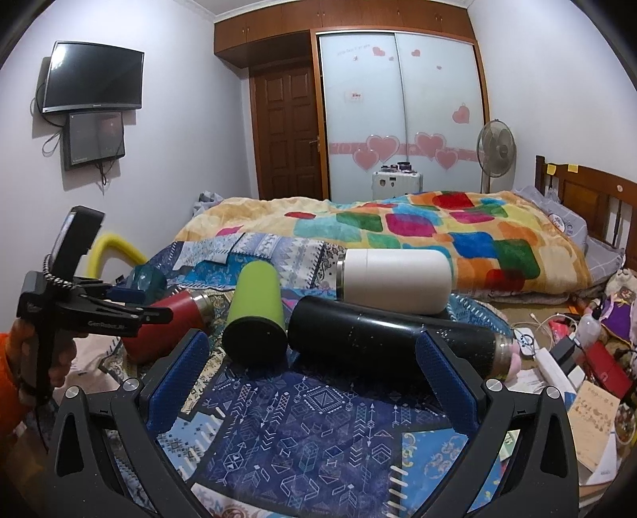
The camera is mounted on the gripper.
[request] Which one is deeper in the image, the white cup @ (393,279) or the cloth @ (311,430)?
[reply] the white cup
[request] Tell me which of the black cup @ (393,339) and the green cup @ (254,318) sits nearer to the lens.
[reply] the black cup
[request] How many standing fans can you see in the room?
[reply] There is one fan.
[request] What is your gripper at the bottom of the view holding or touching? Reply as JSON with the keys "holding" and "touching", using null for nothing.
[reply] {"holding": null, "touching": null}
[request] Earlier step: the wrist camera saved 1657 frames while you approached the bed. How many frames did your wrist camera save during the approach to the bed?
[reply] 1657 frames
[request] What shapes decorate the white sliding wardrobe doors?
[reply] The doors are decorated with pink hearts.
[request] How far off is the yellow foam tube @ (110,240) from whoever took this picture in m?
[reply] around 1.007 m
